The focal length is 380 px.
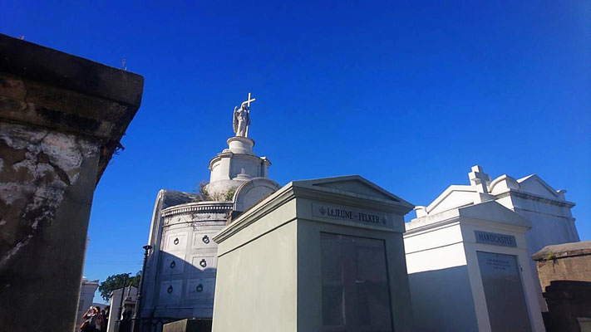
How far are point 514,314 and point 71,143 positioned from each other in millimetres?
7953

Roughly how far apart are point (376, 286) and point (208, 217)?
12.8 meters

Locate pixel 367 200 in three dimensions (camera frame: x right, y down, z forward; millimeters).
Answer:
(1100, 524, 5809)

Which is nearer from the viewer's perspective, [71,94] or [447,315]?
[71,94]

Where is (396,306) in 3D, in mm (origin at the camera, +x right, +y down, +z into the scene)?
(1471, 2044, 5543)

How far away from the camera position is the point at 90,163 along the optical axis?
200cm

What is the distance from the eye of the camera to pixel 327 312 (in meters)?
4.91

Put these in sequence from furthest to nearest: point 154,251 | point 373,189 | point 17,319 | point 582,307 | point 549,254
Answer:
point 154,251
point 549,254
point 582,307
point 373,189
point 17,319

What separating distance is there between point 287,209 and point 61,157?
12.0 ft

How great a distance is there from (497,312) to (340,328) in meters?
3.68

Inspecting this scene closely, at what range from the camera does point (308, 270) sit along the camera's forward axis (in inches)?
194

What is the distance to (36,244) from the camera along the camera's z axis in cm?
175

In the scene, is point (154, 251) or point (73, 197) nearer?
point (73, 197)

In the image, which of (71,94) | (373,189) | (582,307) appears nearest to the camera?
(71,94)

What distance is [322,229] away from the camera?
5.29 metres

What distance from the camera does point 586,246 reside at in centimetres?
923

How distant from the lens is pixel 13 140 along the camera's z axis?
5.99 feet

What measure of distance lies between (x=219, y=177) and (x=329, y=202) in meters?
17.1

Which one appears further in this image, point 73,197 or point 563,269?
point 563,269

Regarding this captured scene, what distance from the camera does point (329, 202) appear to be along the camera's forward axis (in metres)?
5.50

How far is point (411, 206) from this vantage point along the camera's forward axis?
20.7 feet

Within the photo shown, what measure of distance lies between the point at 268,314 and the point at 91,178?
387cm

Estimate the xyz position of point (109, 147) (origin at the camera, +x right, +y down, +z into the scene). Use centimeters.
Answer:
(-107, -11, 219)
